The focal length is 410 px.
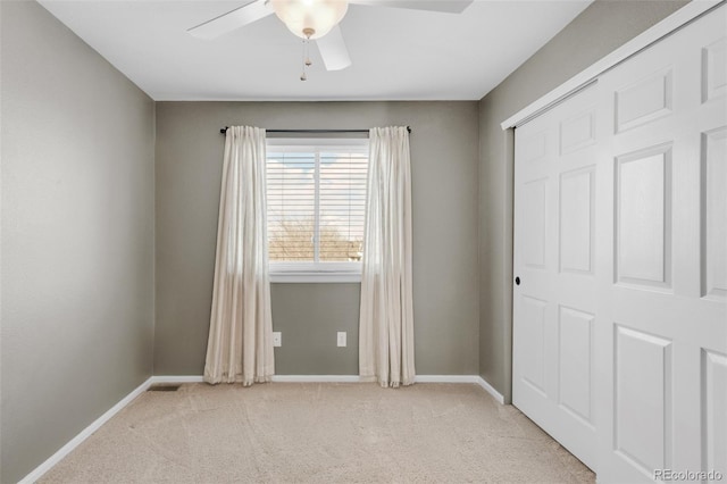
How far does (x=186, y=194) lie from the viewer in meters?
3.68

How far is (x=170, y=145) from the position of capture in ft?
12.1

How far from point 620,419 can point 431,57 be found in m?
2.39

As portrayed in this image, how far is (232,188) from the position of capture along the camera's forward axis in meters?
3.57

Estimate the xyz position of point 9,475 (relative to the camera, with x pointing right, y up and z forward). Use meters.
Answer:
(-1.72, -1.13, 2.02)

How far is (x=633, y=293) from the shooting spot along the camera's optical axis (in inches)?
74.9

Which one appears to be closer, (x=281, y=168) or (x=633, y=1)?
(x=633, y=1)

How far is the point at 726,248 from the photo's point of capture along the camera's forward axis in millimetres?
1480

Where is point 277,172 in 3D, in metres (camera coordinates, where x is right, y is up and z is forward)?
(-0.77, 0.63, 3.74)

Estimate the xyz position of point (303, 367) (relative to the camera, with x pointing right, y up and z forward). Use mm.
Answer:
(-529, -1114, 3684)

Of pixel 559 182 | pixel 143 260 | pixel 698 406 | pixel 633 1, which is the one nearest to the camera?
pixel 698 406

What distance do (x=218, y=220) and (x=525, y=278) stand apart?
2561 mm

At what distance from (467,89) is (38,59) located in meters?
2.86

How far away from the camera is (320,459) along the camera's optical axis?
7.77ft

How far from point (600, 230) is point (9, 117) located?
2.97 meters

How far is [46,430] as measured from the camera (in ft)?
7.42

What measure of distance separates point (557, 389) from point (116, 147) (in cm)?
345

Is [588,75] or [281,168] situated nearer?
[588,75]

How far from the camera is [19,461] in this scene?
6.81ft

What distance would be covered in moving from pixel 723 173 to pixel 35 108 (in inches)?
123

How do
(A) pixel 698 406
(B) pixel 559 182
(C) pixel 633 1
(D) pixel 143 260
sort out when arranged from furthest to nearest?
(D) pixel 143 260 > (B) pixel 559 182 > (C) pixel 633 1 > (A) pixel 698 406

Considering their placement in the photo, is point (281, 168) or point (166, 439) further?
point (281, 168)

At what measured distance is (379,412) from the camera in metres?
3.01
